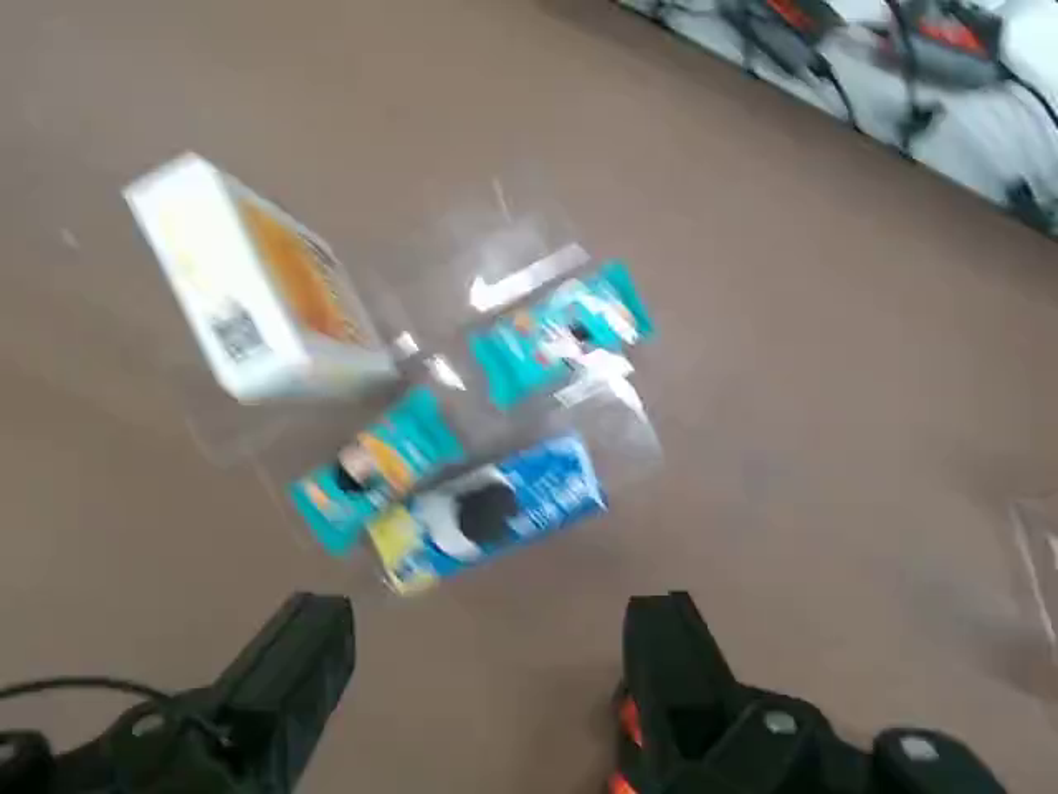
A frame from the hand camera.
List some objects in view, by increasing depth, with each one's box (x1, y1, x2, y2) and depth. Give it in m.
white orange box: [124, 152, 397, 404], 0.265 m
blue snack package: [469, 260, 653, 410], 0.445 m
blue snack package: [289, 387, 465, 554], 0.446 m
blue snack package: [367, 433, 607, 594], 0.489 m
clear plastic bag: [258, 263, 661, 586], 0.579 m

